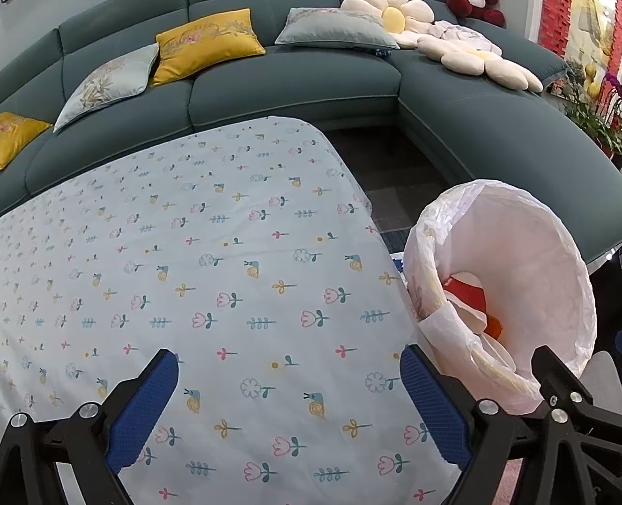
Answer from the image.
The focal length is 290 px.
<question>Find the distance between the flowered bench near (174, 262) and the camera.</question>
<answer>roughly 28.0 cm</answer>
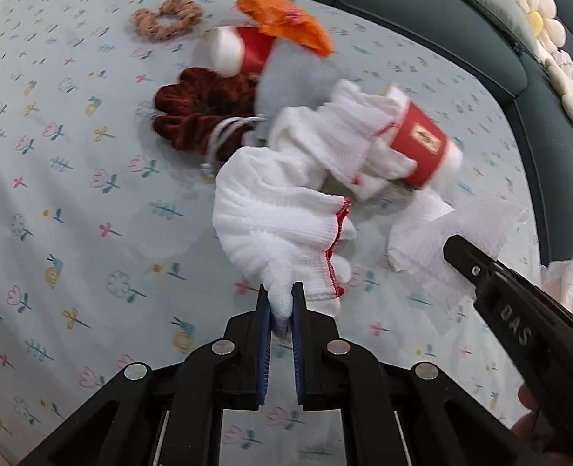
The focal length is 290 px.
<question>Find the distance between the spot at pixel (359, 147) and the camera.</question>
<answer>roughly 17.4 cm</answer>
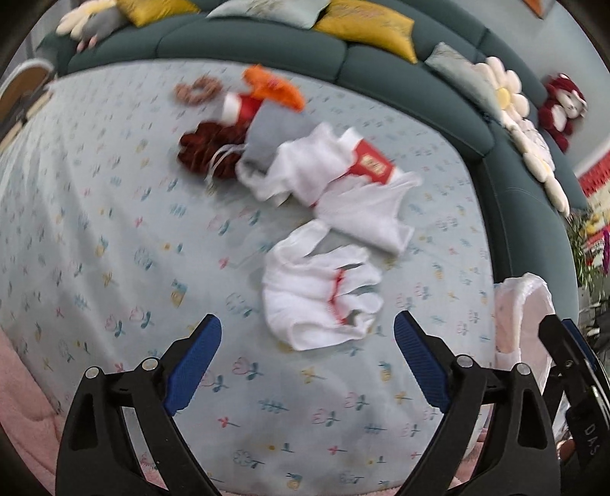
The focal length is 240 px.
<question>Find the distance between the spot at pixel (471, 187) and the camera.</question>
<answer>roughly 34.4 cm</answer>
